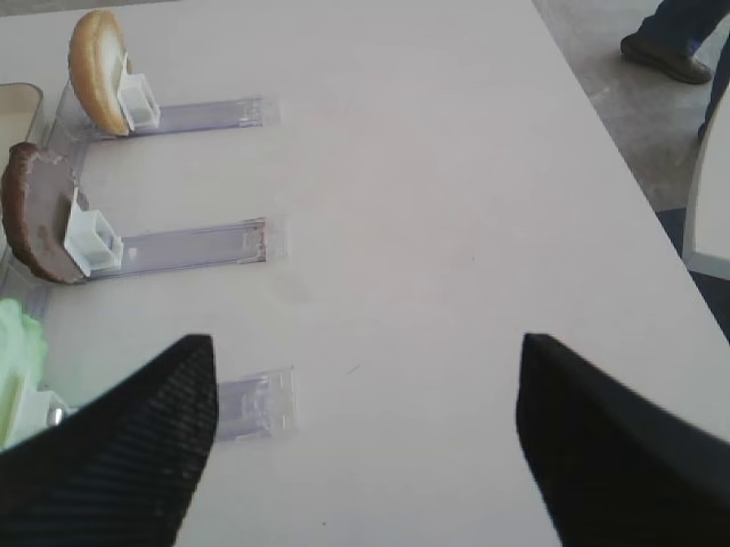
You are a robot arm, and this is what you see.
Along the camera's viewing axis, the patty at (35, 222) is 13 inches out.
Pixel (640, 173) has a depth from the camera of 62 inches.
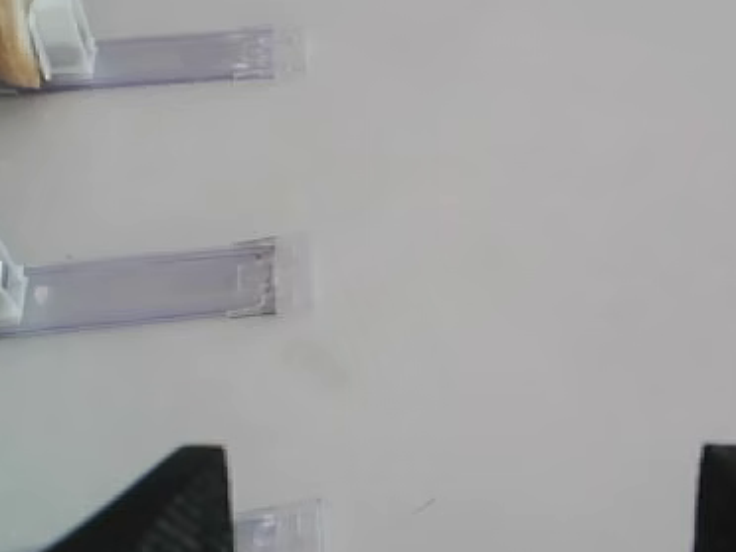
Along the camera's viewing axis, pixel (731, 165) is 17 inches out.
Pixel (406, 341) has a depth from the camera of 15 inches.
